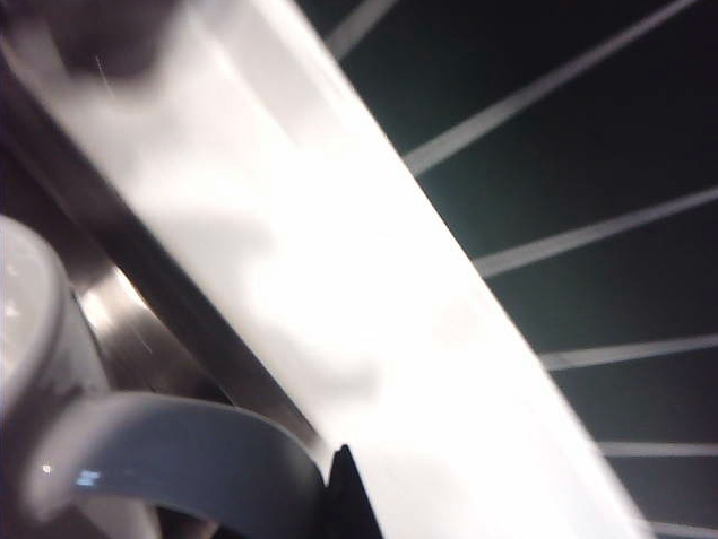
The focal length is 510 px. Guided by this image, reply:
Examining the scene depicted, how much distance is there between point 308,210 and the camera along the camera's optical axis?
32.0 centimetres

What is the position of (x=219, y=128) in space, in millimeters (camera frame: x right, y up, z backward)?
(-81, 82, -301)

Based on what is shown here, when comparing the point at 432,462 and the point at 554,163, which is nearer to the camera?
the point at 554,163

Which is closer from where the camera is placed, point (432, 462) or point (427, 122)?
point (427, 122)

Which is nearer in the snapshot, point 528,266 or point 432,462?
point 528,266

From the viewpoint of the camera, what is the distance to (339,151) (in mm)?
304

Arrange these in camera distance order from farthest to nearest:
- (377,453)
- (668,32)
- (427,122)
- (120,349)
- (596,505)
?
(596,505) > (377,453) > (427,122) > (120,349) > (668,32)

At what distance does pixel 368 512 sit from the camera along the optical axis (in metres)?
0.08

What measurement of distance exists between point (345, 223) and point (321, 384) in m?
0.11

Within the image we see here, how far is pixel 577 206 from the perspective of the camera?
0.25m

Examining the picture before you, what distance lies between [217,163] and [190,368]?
0.12 meters

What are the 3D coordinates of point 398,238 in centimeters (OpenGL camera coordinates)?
(2.5, 1.9, -31.8)

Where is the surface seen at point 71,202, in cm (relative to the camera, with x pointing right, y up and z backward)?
(-12.9, 3.0, -23.5)

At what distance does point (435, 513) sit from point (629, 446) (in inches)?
5.09

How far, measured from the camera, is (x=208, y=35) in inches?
12.00

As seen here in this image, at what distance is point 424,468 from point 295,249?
0.16 metres

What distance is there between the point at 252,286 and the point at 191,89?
0.12 m

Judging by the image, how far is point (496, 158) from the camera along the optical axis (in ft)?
0.85

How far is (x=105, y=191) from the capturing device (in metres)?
0.25

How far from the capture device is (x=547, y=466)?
1.183 ft

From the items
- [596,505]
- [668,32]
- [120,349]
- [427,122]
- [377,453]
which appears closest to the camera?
[668,32]

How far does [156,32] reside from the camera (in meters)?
0.29

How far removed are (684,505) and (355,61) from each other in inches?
13.41
